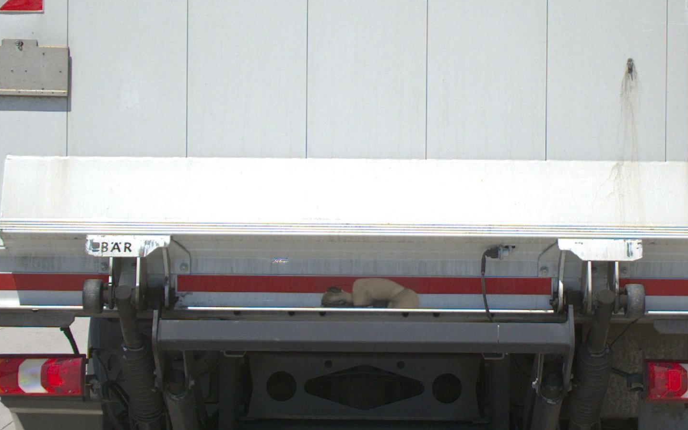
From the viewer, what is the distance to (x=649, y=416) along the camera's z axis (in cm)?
592

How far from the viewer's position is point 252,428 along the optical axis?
210 inches

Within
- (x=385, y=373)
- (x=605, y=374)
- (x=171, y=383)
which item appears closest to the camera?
(x=385, y=373)

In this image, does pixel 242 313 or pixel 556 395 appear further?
pixel 556 395

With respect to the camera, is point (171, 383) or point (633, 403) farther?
point (171, 383)

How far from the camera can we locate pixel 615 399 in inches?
234

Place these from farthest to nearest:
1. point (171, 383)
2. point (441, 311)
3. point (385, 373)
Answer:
point (171, 383), point (385, 373), point (441, 311)

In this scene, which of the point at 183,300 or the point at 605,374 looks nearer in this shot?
the point at 183,300

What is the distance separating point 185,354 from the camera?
710cm

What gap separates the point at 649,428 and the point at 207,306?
1428mm

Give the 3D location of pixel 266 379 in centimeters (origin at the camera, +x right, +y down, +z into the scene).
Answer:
(-24, 51, 512)

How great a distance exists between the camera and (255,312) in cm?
494

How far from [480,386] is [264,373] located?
1.42 metres

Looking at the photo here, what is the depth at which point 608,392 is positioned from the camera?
5726mm

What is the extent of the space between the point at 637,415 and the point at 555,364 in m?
1.13

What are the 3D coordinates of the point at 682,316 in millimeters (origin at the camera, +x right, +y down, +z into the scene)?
(997, 299, 4841)

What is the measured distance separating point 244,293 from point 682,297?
1.27 m

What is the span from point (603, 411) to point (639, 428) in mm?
141

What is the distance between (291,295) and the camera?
188 inches

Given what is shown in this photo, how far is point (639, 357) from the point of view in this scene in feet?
19.5

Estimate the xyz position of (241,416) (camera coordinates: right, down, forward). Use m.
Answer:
(-0.32, 0.63, 5.21)

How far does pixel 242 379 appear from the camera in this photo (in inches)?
200

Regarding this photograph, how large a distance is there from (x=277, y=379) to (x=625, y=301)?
1.20 m
